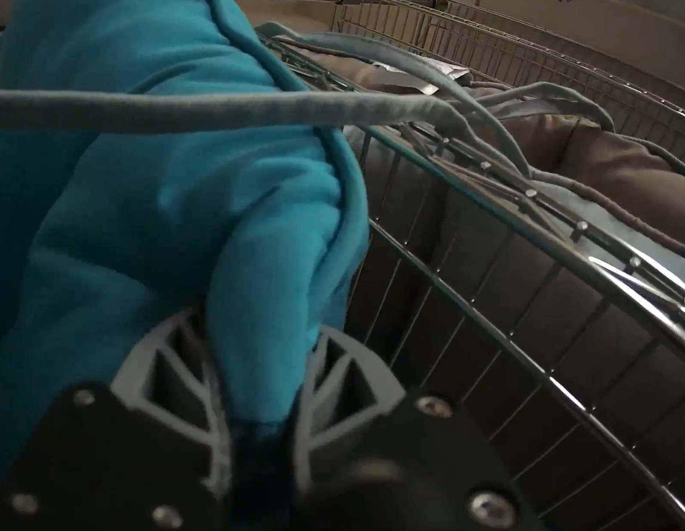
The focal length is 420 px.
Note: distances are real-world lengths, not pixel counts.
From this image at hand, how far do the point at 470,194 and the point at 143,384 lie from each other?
0.116 meters

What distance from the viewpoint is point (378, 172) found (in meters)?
0.207

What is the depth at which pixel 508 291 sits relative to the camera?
17.2 centimetres

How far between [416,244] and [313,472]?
14.3 cm

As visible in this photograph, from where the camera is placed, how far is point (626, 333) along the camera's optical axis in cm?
13.5

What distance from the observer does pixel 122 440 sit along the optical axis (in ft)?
0.212

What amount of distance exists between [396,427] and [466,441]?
1.2 centimetres

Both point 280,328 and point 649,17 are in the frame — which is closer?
point 280,328

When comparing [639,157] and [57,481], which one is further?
[639,157]

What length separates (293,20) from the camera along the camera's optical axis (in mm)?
2661

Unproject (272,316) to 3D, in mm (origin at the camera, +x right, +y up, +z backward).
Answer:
(-14, -11, -91)

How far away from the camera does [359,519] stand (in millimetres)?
57

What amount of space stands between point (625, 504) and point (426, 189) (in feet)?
0.477

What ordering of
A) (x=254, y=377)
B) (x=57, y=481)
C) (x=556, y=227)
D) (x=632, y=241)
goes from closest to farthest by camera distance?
(x=57, y=481) → (x=254, y=377) → (x=556, y=227) → (x=632, y=241)

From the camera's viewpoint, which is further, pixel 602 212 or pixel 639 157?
pixel 639 157

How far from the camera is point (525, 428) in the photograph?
0.184m

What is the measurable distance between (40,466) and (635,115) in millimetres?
567

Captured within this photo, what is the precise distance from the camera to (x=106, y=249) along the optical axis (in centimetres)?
10.1

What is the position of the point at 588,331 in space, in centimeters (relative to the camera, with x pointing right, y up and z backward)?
(8.3, -2.3, -14.7)

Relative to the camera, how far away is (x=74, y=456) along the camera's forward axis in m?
0.059

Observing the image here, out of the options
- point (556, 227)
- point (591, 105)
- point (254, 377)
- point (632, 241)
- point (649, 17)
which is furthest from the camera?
point (649, 17)

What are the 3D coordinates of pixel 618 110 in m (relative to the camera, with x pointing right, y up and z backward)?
(0.312, 0.163, -0.455)

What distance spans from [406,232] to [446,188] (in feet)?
0.102
